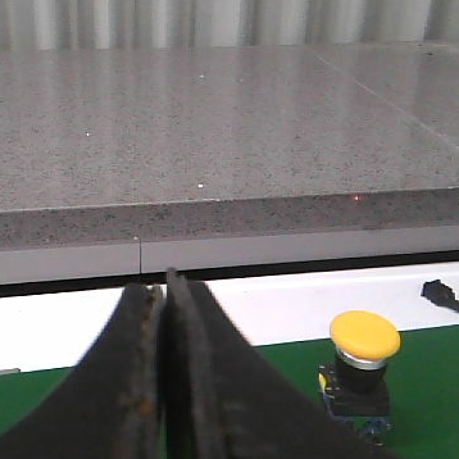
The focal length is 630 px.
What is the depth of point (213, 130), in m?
0.78
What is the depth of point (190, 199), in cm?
60.5
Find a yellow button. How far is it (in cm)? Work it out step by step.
Pixel: (363, 335)
Opposite edges: (331, 335), (399, 335)
Size in the image = 399 - 331 = 68 px
Real size ≈ 3.6 cm
Depth = focal length * real size / size in the image = 630 * 3.6 / 68 = 33.4 cm
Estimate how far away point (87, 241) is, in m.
0.61
